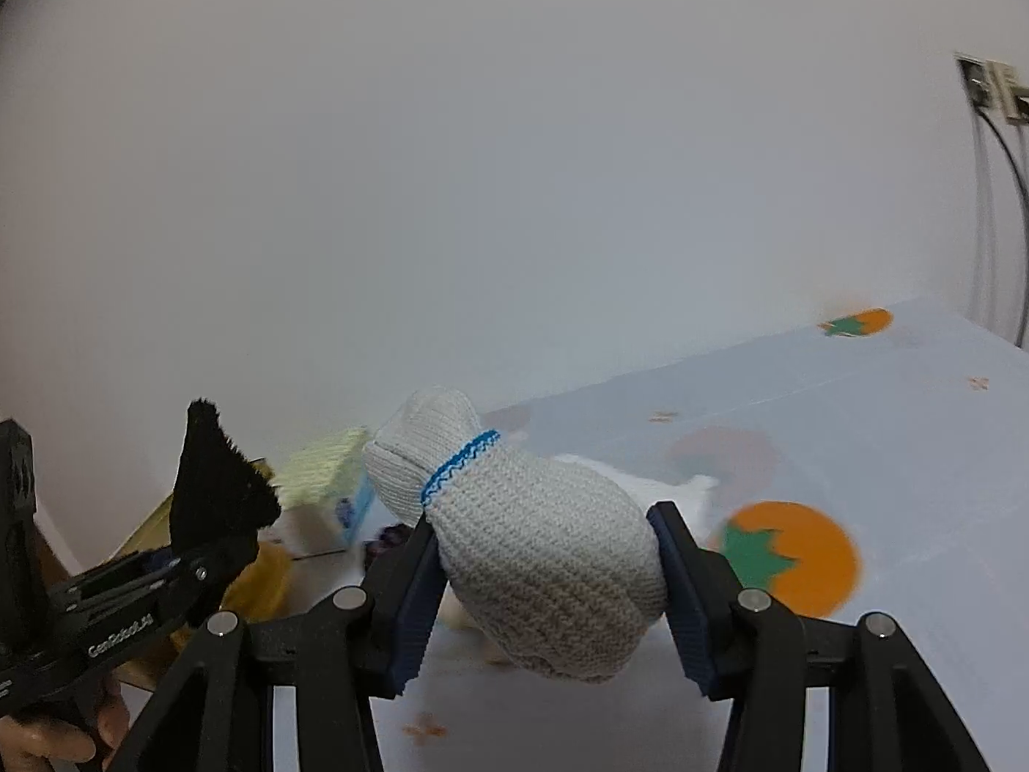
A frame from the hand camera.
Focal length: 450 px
Question: Not the length, the width: how wide is the balled white knit glove? Answer in cm.
Answer: 4.8 centimetres

Question: Which would the camera see as farther away: the balled white knit glove or the pale worktop?
Answer: The pale worktop

